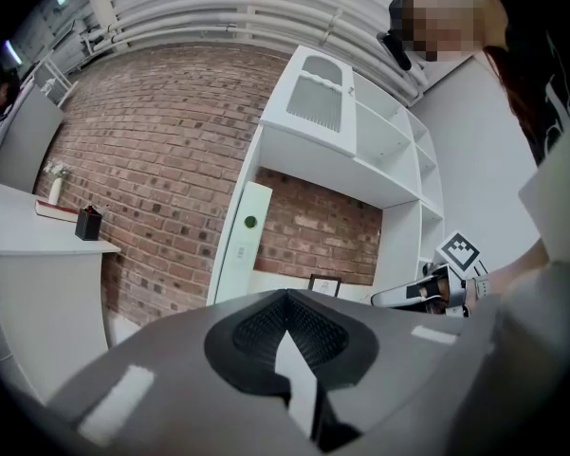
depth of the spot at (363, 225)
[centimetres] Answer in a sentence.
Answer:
The camera depth at the spot at (363, 225) is 76.1 cm.
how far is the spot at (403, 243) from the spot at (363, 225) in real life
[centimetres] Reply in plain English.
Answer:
Straight-line distance, the spot at (363, 225) to the spot at (403, 243): 25.5 cm.
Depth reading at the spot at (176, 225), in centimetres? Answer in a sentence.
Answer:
The spot at (176, 225) has a depth from the camera of 54.4 cm.
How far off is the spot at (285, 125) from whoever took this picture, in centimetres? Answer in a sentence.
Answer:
The camera is separated from the spot at (285, 125) by 33.4 cm.
